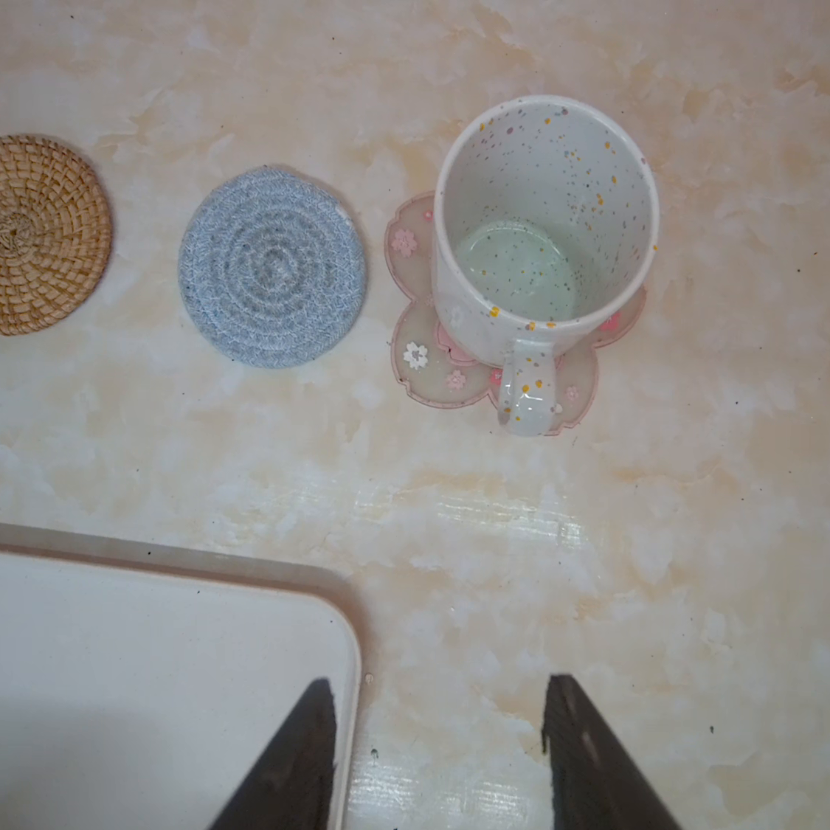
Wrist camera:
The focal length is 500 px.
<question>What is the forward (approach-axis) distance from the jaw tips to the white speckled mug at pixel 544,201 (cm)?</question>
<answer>21.7 cm</answer>
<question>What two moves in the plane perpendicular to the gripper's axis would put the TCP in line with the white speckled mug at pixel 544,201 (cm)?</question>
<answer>5.7 cm right, then 6.8 cm up</answer>
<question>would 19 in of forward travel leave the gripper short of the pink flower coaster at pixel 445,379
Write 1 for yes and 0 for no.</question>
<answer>0</answer>
